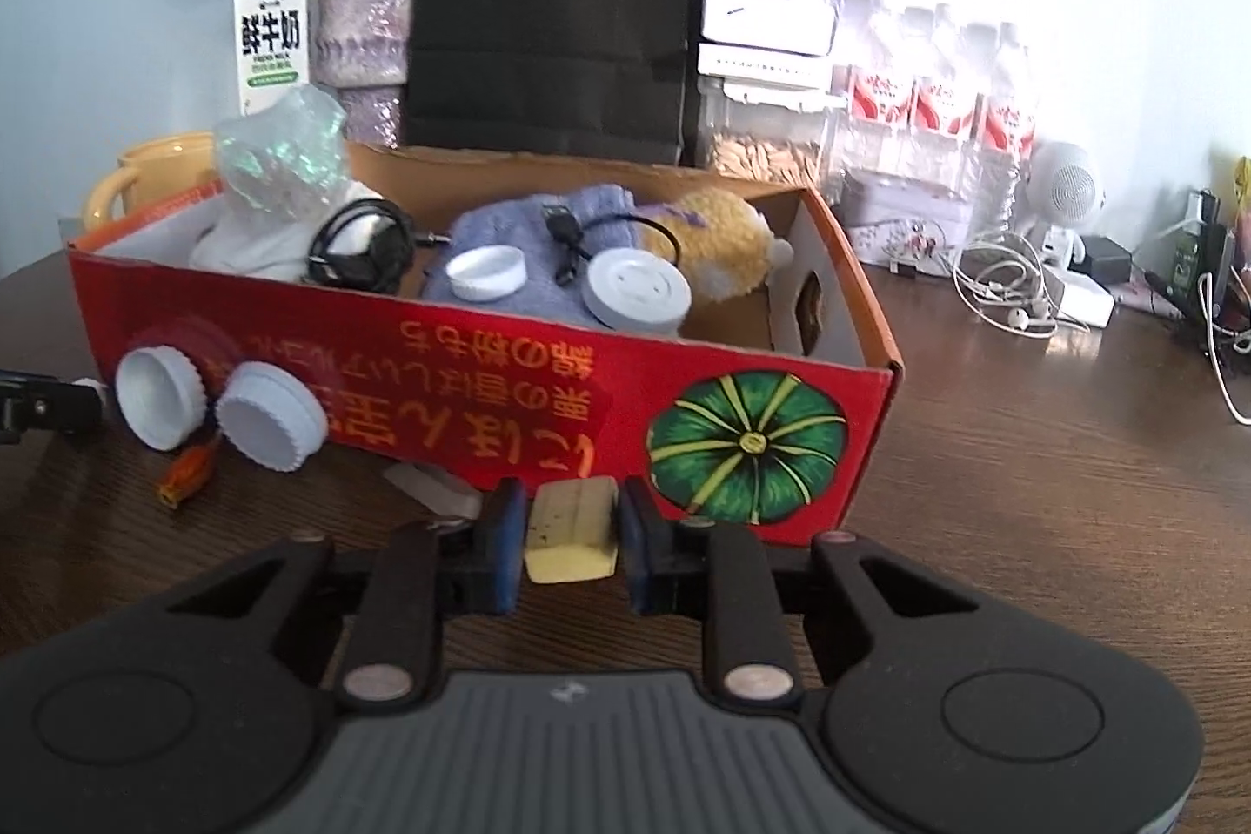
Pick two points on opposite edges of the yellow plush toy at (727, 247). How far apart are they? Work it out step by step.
Real span: about 5.6 cm
Edges: (695, 190), (752, 290)
Span in the image = sqrt((752 - 695)^2 + (290 - 190)^2) = 115 px
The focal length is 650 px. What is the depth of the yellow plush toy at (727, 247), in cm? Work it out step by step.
Distance = focal length * real span / span in the image = 650 * 5.6 / 115 = 31.7 cm
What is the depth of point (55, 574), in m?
0.15
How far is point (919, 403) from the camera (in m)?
0.29
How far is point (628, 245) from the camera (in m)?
0.28
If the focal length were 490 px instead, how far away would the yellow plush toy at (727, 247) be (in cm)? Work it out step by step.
Distance = focal length * real span / span in the image = 490 * 5.6 / 115 = 23.9 cm
